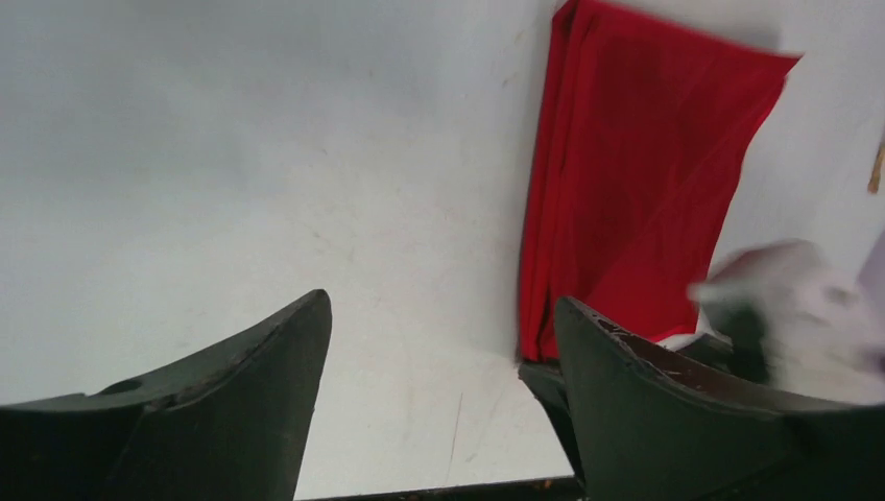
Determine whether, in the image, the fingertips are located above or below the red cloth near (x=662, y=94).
below
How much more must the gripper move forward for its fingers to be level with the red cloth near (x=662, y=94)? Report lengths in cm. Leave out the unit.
17.3
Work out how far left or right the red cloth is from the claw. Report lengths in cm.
13.9 right
